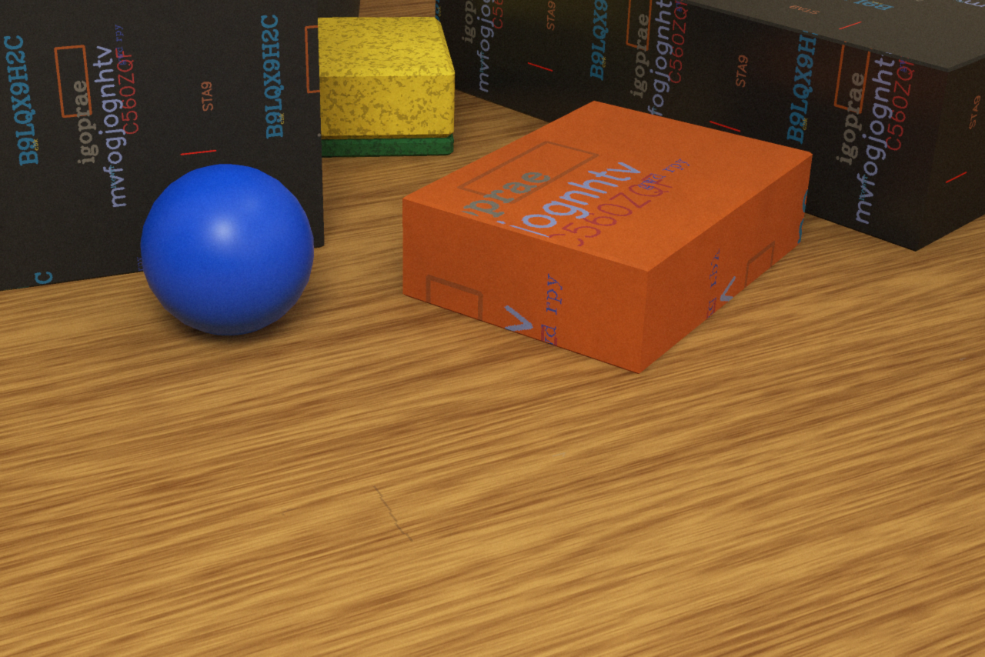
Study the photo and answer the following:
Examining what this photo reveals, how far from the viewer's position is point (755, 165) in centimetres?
40.9

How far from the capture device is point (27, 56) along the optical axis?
0.368 metres

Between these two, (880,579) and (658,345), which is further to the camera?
(658,345)

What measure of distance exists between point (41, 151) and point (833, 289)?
21.5 centimetres

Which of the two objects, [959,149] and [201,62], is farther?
[959,149]

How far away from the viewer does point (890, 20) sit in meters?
0.447

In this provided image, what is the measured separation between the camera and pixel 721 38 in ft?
1.496

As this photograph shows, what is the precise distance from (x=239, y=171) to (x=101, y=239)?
59 mm

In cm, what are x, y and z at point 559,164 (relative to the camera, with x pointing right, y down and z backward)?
(1.9, -4.5, -40.6)

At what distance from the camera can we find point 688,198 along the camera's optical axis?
15.23 inches

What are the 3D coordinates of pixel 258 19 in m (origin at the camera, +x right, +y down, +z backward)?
(-0.061, -0.081, -0.386)

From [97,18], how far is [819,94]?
208mm

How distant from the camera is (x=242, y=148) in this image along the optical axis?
1.313 ft

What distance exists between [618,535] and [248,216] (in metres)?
0.119

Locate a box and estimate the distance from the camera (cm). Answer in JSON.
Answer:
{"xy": [605, 231], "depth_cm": 36.6}

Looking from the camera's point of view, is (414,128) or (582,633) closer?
(582,633)

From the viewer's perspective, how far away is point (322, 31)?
510 millimetres

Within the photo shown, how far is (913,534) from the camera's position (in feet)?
1.003
